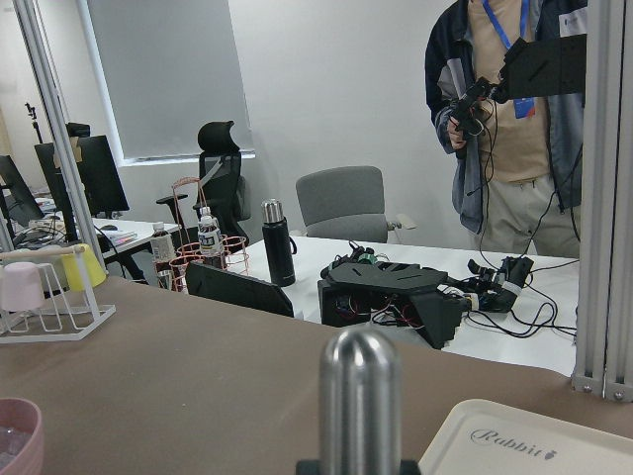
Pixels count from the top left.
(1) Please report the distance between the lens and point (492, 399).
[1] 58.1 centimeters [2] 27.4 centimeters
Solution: [1] 58.1 centimeters
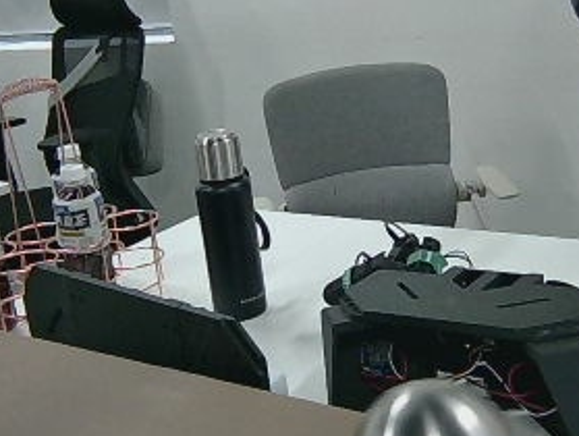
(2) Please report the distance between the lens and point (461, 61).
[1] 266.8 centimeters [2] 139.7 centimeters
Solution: [1] 266.8 centimeters
